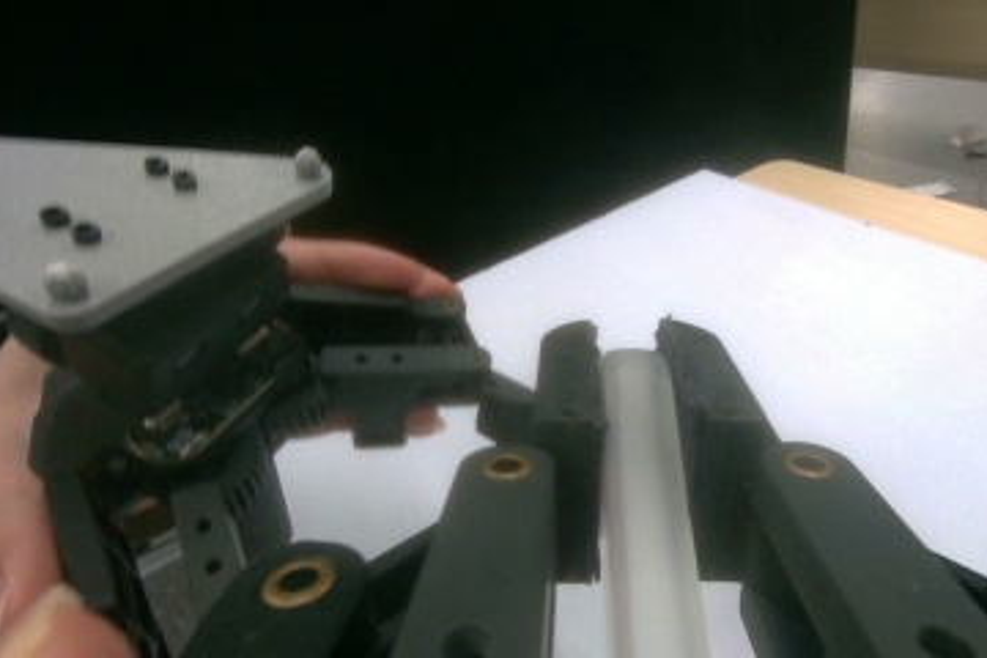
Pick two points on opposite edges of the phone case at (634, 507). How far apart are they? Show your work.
Real span ~ 1.1 cm
Endpoints: (602, 512), (686, 500)
Span in the image = sqrt((686 - 602)**2 + (512 - 500)**2) = 85 px
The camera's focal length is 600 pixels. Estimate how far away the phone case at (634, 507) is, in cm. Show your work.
Distance = focal length * real span / span in the image = 600 * 1.1 / 85 = 7.8 cm
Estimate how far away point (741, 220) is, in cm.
50.0
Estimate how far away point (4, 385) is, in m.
0.142
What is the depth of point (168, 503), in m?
0.135
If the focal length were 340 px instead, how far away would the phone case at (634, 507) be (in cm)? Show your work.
Distance = focal length * real span / span in the image = 340 * 1.1 / 85 = 4.4 cm
